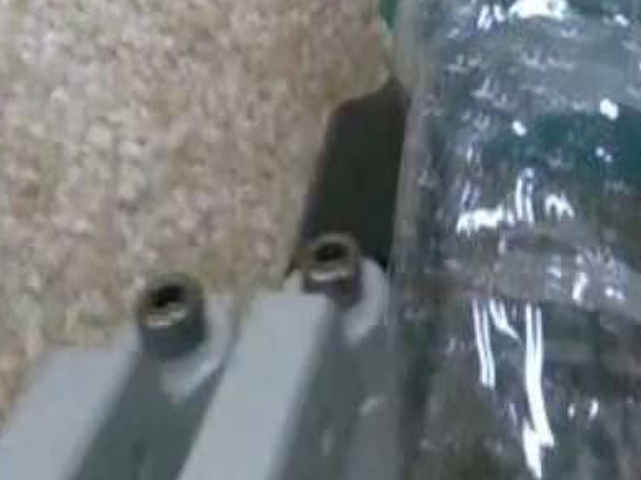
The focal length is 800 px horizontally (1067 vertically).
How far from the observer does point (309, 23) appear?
13.3cm

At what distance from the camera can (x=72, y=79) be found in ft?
0.437

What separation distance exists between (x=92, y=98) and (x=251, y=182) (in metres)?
0.027

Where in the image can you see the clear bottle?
(623,54)

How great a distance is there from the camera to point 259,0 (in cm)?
13.4

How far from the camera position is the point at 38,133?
13.1 centimetres

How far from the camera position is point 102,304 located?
124 mm

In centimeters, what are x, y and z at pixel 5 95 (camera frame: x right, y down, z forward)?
(-4.7, -1.7, 13.3)

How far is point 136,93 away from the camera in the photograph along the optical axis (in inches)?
5.19

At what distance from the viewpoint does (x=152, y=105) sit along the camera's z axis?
131 mm

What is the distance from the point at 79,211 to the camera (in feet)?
0.420

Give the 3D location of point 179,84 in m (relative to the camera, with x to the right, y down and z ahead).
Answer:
(-0.022, -0.019, 0.132)
